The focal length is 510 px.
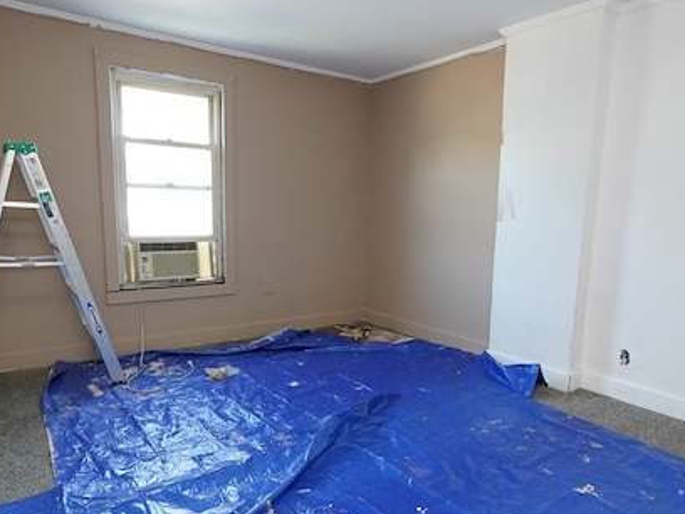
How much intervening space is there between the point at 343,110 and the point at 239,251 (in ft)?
5.37

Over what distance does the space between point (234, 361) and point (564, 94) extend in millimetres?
2826

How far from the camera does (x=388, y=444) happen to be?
2.39 m

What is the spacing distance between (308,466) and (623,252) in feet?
7.45

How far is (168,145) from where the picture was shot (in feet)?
13.1

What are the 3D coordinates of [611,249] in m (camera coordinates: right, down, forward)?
(1.68, -0.04, 3.12)

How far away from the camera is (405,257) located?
468 cm

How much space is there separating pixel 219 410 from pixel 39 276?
5.52 feet

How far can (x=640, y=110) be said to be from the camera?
2.97m

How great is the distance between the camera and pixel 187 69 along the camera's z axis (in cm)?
395

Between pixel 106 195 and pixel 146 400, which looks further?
pixel 106 195

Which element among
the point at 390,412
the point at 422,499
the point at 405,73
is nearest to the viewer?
the point at 422,499

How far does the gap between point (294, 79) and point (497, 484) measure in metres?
3.62

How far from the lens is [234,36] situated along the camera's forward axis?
3.78 metres

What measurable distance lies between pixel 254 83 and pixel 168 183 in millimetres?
1082

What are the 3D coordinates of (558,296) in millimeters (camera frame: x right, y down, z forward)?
(1404, 260, 3256)

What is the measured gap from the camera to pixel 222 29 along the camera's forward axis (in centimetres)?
365

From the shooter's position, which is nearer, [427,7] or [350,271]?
[427,7]

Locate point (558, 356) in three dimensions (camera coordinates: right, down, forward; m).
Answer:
(1.42, 0.66, 3.26)

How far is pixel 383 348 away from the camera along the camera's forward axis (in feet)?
13.2

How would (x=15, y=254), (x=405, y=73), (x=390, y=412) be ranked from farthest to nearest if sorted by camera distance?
(x=405, y=73) → (x=15, y=254) → (x=390, y=412)

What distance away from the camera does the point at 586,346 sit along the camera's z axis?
327cm

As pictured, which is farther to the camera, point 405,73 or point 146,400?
point 405,73
